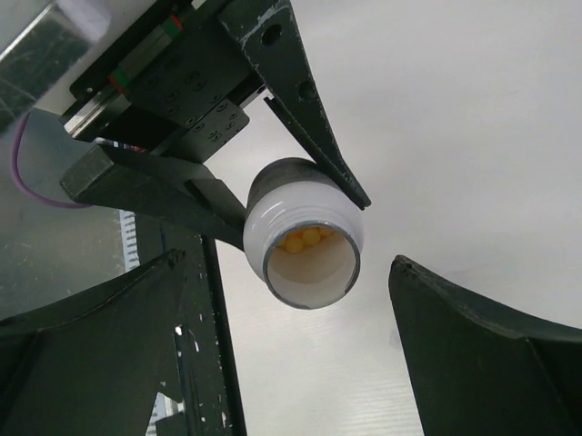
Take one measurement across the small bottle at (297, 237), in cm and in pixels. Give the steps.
Physical size ≈ 4.8 cm
Edges: (257, 275), (344, 194)
Size in pixels = sqrt((344 - 257)^2 + (275 - 194)^2) = 119 px
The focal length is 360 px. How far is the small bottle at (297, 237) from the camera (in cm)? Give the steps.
Depth = focal length * physical size / size in pixels = 360 * 4.8 / 119 = 14.5 cm
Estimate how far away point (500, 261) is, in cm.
38.6
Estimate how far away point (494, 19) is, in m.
0.43
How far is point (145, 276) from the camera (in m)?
0.11
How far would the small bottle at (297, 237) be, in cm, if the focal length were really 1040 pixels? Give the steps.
Depth = focal length * physical size / size in pixels = 1040 * 4.8 / 119 = 41.9 cm
